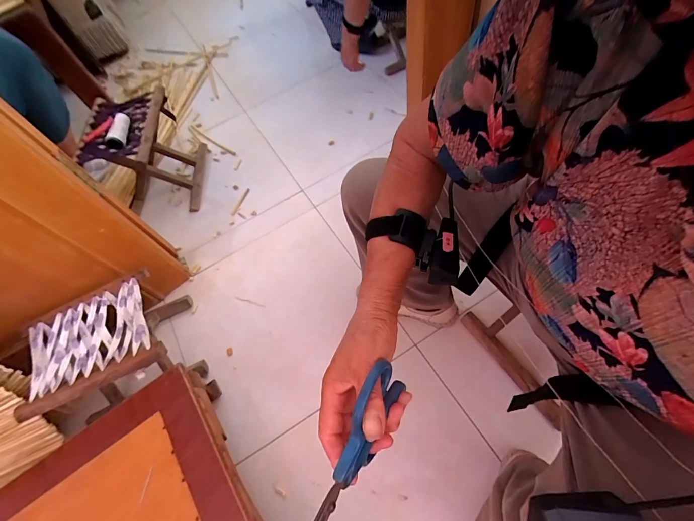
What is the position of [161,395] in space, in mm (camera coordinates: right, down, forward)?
(-339, 245, 621)

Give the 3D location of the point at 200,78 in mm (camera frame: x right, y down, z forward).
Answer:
(-571, -713, 1333)

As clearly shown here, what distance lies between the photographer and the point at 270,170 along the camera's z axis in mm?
1082

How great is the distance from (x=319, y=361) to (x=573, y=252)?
0.638 metres

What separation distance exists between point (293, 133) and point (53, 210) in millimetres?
705

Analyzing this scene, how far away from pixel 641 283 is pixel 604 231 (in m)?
0.042

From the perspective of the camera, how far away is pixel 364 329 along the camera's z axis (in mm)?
295

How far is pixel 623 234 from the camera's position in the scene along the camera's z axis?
0.695 ft

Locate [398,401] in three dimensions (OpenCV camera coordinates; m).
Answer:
(0.046, 0.126, 0.304)

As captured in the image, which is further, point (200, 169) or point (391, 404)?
point (200, 169)

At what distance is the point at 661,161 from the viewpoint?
176 mm

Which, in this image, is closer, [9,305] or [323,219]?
[9,305]

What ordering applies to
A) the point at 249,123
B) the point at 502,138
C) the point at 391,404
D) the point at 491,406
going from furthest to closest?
the point at 249,123, the point at 491,406, the point at 391,404, the point at 502,138

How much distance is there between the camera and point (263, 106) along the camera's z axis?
114.7 centimetres

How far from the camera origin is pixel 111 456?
57.6cm

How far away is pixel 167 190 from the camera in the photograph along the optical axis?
3.508 ft

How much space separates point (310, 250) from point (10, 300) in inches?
24.29

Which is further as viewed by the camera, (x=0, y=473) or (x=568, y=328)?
(x=0, y=473)

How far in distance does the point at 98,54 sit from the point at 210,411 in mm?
1586

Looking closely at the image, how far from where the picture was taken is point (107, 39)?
1.399 meters

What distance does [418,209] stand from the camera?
350mm

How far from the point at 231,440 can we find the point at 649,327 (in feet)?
2.355

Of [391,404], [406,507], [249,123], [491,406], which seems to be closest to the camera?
[391,404]
